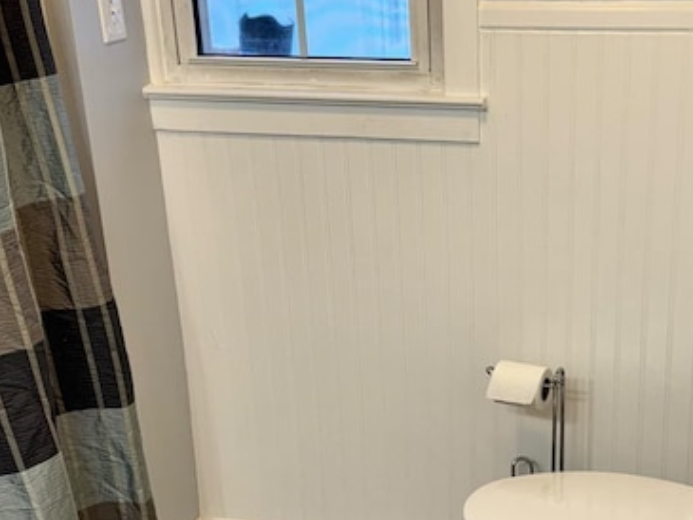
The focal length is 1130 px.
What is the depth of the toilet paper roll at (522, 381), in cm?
211.7
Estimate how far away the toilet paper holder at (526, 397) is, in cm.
221.1
